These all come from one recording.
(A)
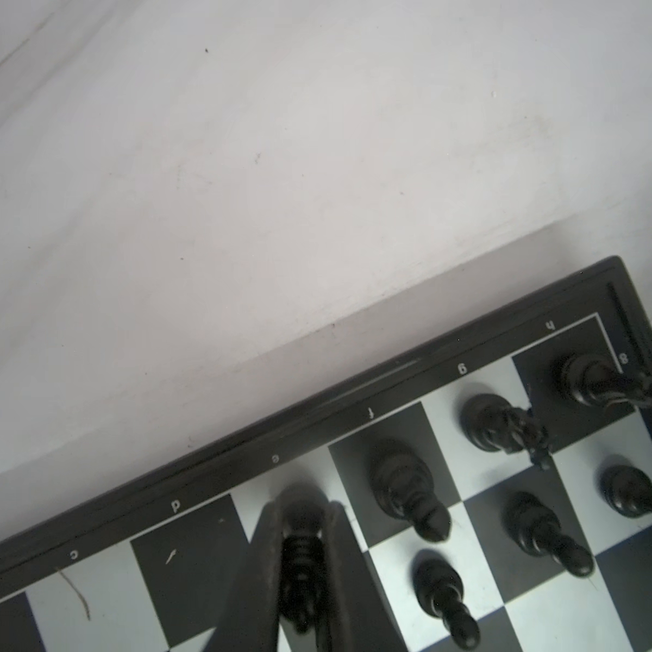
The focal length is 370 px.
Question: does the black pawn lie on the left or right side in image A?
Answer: right

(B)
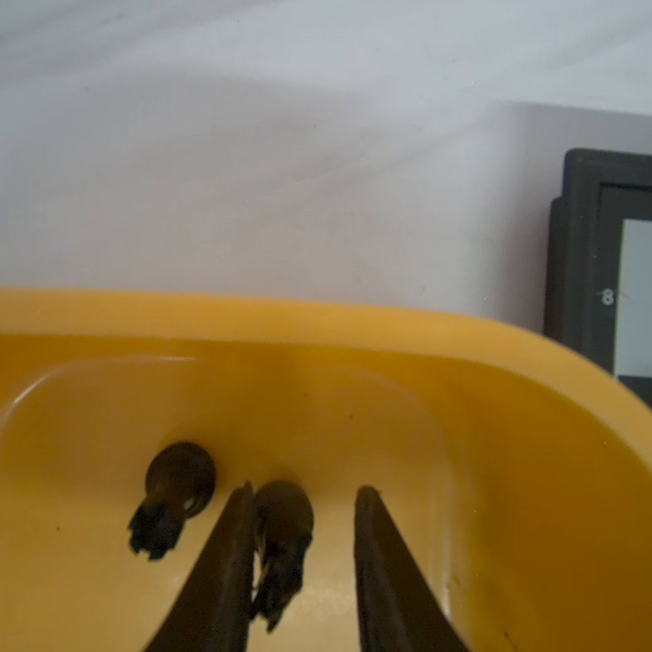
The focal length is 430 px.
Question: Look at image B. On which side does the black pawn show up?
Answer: left

